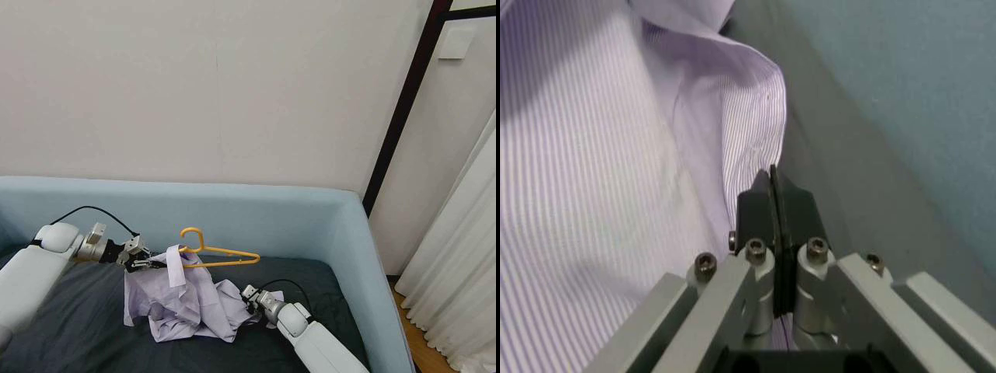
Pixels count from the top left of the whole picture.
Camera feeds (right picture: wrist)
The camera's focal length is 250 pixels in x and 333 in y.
what is distance of the spot at (768, 190) to the camera
Report lengths in centimetres. Tell me briefly.
I'd estimate 12.6 cm.

